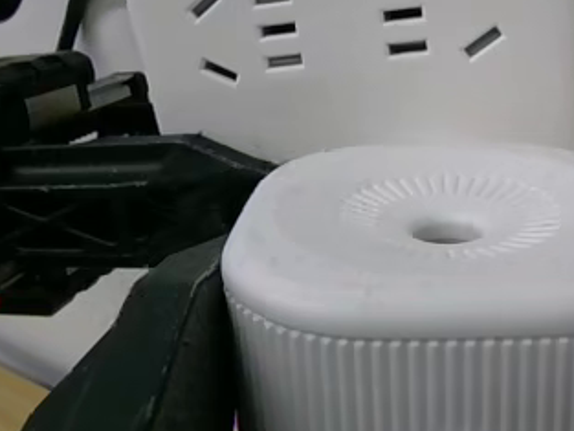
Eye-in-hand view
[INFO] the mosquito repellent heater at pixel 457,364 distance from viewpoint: 7 cm
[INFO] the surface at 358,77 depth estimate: 13 cm
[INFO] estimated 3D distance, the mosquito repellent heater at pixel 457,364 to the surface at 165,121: 10 cm
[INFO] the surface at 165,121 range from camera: 16 cm
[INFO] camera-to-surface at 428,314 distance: 7 cm
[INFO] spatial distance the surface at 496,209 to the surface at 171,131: 8 cm
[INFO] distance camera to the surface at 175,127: 16 cm
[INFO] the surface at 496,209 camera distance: 9 cm
